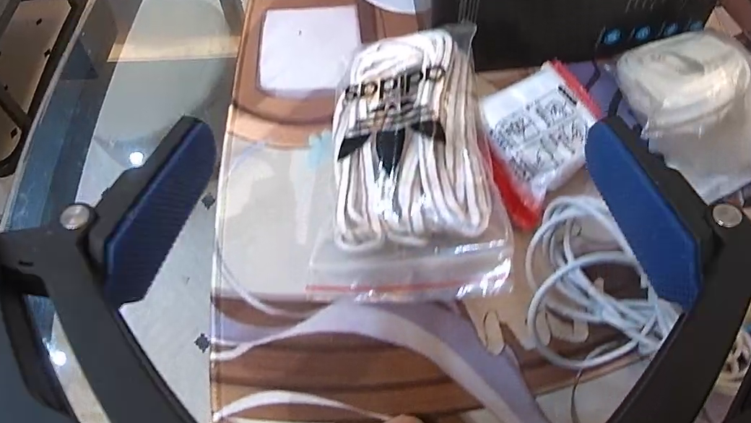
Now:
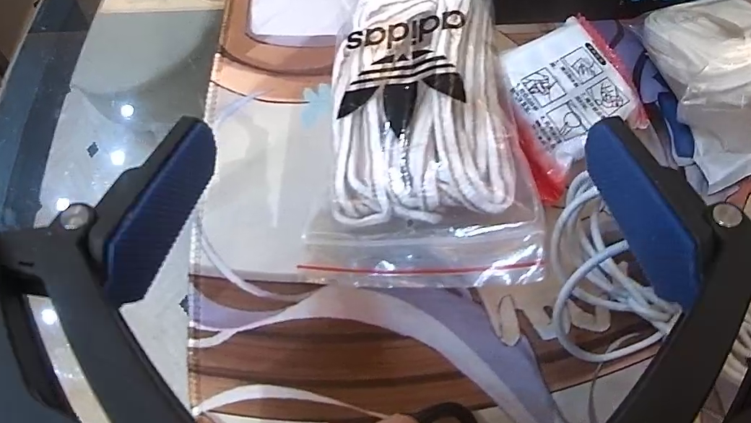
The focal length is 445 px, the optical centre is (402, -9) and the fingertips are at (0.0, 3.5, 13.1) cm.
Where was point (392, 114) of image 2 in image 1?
[384, 155]
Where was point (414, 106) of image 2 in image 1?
[403, 148]
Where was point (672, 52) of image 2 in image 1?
[638, 90]
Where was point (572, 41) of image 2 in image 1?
[545, 85]
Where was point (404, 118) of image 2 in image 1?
[394, 159]
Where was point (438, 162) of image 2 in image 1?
[423, 194]
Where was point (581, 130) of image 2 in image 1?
[552, 164]
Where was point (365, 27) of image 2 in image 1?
[360, 81]
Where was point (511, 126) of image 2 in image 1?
[487, 162]
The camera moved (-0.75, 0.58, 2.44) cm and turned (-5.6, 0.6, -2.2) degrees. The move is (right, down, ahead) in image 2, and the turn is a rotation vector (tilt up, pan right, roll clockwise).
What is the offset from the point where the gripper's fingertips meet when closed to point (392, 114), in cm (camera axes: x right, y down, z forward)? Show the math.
Match in image 1: (384, 155)
Lens distortion: too large to triangulate
Estimated depth ≈ 13.7 cm
Right of the camera = (x - centre x) · depth / focal length = (392 - 402) · 13.7 / 445 = -0.3 cm
Down from the camera = (y - centre y) · depth / focal length = (114 - (-9)) · 13.7 / 445 = 3.8 cm
Offset = (right, down, depth) - fingertips = (-0.3, 3.8, 13.7) - (0.0, 3.5, 13.1) = (-0.3, 0.3, 0.6) cm
If I closed now, would that point be between the fingertips? maybe
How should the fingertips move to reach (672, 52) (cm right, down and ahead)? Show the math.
Match in image 1: (638, 90)
Lens distortion: too large to triangulate
Estimated depth ≈ 16.0 cm
Right of the camera ≈ 11.3 cm
Down from the camera ≈ 2.5 cm
Offset = (right, down, depth) - fingertips = (11.3, 2.5, 16.0) - (0.0, 3.5, 13.1) = (11.3, -1.0, 2.9) cm
If I closed now, would that point be between the fingertips? no
